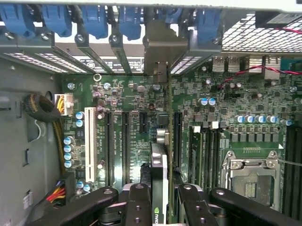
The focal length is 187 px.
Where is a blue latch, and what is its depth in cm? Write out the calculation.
Pixel: (94, 21)
Edge pixels: (84, 23), (106, 19)
Apparent span = √((106 - 84)² + (23 - 19)²) = 22 px
Real span ≈ 1.2 cm
Distance from the camera = focal length · real span / apparent span = 187 · 1.2 / 22 = 10.2 cm
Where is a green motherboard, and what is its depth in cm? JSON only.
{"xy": [122, 94], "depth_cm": 22.1}
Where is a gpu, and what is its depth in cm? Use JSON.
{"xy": [159, 172], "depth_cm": 13.5}
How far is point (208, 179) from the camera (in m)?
0.230
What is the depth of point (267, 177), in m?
0.233
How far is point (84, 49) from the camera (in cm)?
11.6
